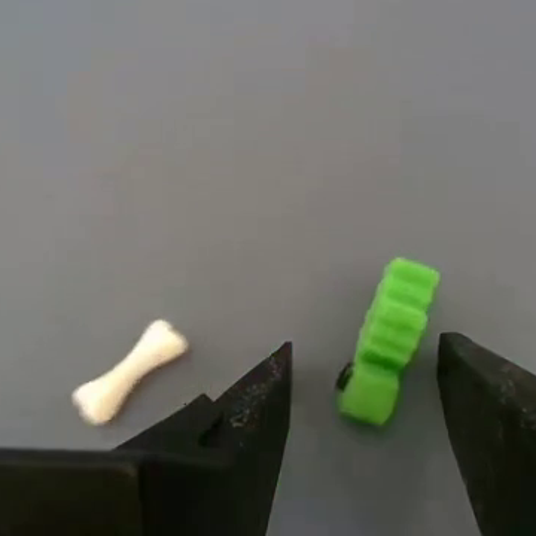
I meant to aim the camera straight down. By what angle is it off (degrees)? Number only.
22
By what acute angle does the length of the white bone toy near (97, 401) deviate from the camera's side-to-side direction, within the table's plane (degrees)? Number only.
46
